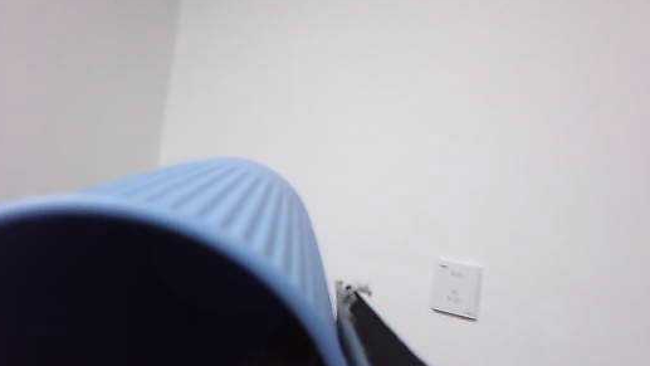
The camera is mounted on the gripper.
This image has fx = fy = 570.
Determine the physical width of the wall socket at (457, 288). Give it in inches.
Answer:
3.4 in.
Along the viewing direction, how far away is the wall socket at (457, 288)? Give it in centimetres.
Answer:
96.8 cm.
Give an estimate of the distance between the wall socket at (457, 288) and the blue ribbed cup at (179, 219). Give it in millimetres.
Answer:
924 mm.
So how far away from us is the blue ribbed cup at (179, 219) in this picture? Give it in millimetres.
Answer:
87 mm.
